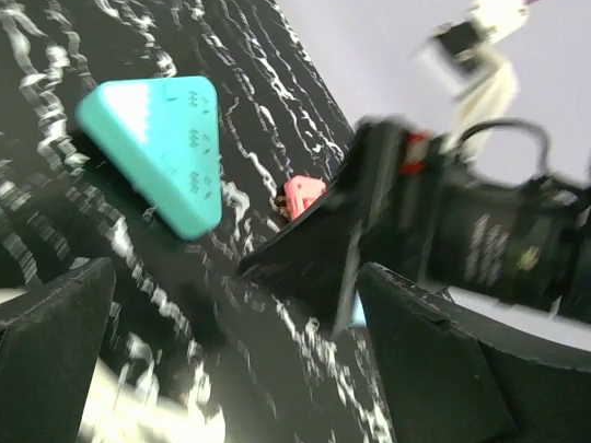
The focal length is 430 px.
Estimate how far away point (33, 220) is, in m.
0.289
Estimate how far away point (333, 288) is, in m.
0.208
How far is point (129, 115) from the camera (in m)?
0.309
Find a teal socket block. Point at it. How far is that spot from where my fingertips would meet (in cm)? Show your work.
Where the fingertips would meet: at (236, 277), depth ≈ 14.9 cm
Teal socket block: at (158, 147), depth ≈ 32.1 cm
Forward = object depth − fingertip depth = 32.1 − 14.9 = 17.2 cm
Right of the fingertips ≈ -6.1 cm
Down from the fingertips ≈ -7.5 cm
Distance = √(forward² + right² + down²) = √(17.2² + (-6.1)² + (-7.5)²) = 19.7 cm
